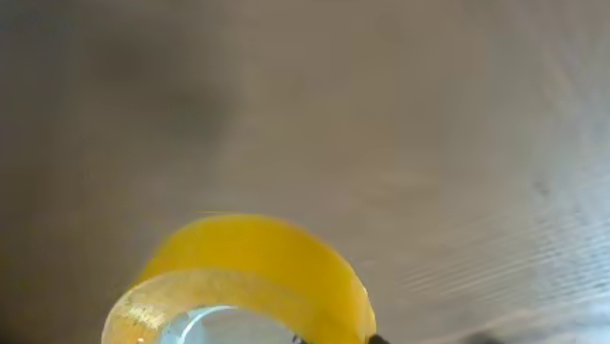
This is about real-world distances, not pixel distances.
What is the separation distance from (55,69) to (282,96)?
0.350 feet

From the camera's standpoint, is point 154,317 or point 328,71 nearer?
point 154,317

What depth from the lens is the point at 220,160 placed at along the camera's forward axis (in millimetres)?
205

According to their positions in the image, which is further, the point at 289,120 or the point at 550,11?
the point at 289,120

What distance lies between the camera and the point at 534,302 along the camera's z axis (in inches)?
7.12

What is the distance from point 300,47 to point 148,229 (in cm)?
11.3

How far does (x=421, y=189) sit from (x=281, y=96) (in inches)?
2.72

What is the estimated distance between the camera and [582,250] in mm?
171

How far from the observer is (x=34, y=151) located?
9.10 inches

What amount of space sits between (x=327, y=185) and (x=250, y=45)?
0.065m

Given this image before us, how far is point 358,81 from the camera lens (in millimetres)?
181

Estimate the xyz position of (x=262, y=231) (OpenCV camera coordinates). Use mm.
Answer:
(-9, 13, 99)

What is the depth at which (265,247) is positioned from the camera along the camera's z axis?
0.093 meters

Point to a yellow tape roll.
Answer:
(231,312)

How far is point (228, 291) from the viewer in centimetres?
8.6

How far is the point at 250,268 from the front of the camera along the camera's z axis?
86mm

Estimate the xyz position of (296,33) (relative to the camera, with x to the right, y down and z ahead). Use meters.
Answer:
(-0.003, -0.054, 0.184)

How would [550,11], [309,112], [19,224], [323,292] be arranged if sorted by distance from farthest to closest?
1. [19,224]
2. [309,112]
3. [550,11]
4. [323,292]
